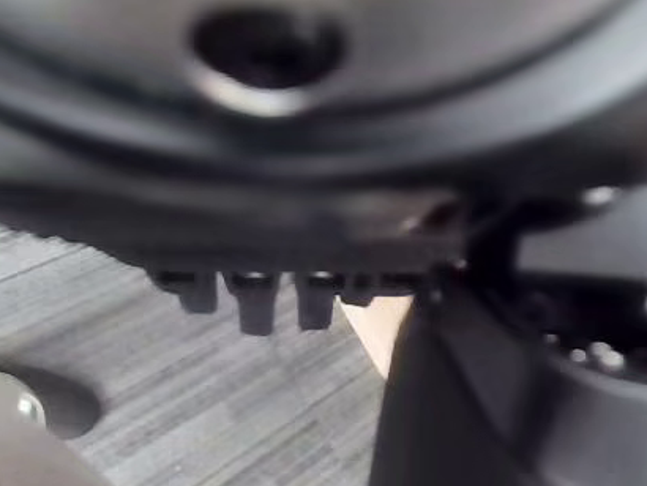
Prompt: Does the camera see pixel x=641, y=141 from a shorter distance than pixel x=313, y=316? Answer yes or no.
Response: yes

Prompt: What's the range from the camera to pixel x=295, y=136?
Response: 2.0 inches

Prompt: Can you measure pixel x=295, y=136 to pixel x=313, y=316?
Response: 3.1 inches

Prompt: Please estimate how far pixel x=641, y=141 lies from pixel x=535, y=376.
Response: 1.1 inches

Prompt: What's the camera's distance to pixel x=43, y=452?
Response: 6.4 inches

Prompt: I need to know which is nearer the camera, pixel x=535, y=376 or pixel x=349, y=264.
Response: pixel x=535, y=376

